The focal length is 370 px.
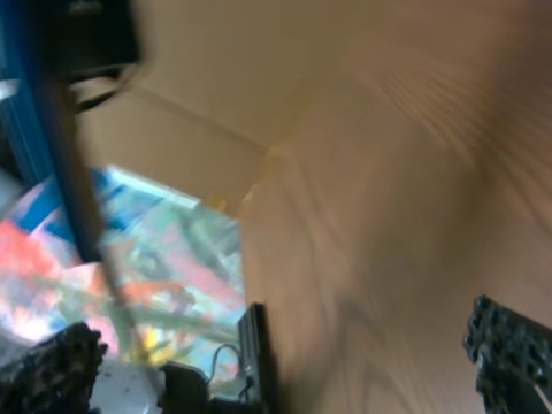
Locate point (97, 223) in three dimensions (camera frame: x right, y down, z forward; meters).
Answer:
(-0.068, 0.006, 0.140)

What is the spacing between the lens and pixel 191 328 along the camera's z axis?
4.080ft

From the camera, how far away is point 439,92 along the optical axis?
1.497 ft

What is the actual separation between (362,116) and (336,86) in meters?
0.159

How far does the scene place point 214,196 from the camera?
0.952 m

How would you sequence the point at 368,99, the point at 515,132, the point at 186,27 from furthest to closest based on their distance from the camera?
the point at 186,27 → the point at 368,99 → the point at 515,132

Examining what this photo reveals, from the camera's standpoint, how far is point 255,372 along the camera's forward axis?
543 millimetres

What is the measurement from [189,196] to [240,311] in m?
0.467

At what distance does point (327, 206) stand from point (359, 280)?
16.1cm

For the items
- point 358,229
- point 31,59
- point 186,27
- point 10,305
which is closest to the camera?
point 31,59

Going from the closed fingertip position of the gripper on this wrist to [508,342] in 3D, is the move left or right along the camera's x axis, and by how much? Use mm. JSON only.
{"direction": "right", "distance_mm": 52}

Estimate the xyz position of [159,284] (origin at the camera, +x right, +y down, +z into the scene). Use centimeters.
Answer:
(-35.3, 23.4, 112.0)

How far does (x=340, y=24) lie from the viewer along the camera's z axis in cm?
76.1

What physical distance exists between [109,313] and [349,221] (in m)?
0.951

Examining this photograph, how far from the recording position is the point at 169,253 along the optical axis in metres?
1.059

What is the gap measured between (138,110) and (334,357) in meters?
0.651

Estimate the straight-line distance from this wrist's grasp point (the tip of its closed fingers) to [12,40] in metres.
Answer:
0.122

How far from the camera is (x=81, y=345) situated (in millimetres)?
89

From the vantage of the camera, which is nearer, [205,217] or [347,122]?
[347,122]

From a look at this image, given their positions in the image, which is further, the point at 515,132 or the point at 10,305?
the point at 10,305

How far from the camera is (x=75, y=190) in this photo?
133 millimetres

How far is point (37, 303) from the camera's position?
43.59 inches

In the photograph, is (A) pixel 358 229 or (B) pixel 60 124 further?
(A) pixel 358 229

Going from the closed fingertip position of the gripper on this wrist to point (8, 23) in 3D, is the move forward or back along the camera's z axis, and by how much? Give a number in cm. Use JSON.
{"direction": "forward", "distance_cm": 2.0}

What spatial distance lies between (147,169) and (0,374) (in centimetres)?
87.1

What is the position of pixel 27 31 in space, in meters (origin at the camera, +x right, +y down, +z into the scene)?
(-0.082, -0.058, 0.120)

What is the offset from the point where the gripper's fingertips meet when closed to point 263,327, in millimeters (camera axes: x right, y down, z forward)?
(-18, 165, 526)
